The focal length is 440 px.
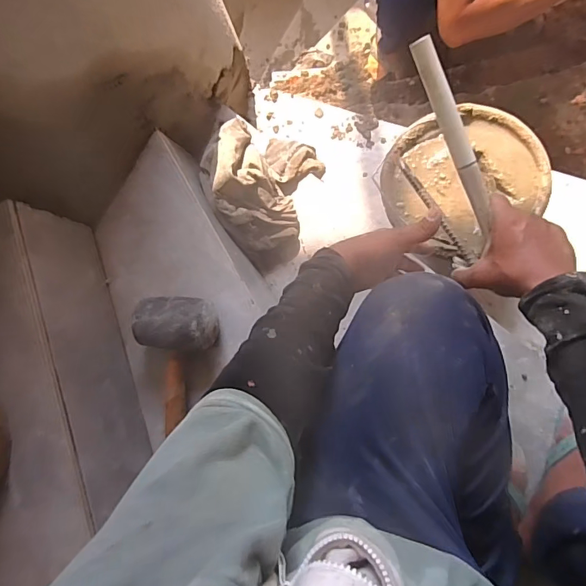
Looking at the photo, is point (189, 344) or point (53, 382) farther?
point (189, 344)

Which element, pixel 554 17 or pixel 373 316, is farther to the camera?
pixel 554 17

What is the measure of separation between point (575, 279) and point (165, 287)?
49.1 centimetres

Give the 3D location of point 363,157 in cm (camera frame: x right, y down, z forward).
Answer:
(14.9, -28.4, 91.6)

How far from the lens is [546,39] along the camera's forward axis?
1.232 metres

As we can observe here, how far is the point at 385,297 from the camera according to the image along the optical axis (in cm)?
45.8

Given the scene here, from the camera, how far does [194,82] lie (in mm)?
685

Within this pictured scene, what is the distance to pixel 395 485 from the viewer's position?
403 mm

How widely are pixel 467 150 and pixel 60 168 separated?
48.8 cm

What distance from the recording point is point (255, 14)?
1.976 meters

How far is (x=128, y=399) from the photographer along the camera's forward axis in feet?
1.928

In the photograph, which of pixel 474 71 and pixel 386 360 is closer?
pixel 386 360

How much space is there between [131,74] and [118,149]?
102mm

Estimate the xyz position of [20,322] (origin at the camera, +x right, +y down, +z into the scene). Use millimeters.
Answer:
(-304, 32, 486)

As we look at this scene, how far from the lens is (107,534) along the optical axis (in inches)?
9.32

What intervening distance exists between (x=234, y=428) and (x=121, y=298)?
1.232 feet

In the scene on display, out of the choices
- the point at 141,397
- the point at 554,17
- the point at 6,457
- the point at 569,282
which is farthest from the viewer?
the point at 554,17

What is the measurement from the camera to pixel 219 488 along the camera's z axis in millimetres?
284

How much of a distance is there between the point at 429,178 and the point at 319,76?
0.764m

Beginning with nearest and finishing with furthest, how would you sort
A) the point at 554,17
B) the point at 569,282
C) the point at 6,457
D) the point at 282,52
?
the point at 569,282 < the point at 6,457 < the point at 554,17 < the point at 282,52

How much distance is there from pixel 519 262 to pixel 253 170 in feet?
1.308

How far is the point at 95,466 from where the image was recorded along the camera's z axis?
0.495 metres

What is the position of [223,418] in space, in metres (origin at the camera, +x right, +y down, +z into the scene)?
(-0.053, 0.095, 0.330)
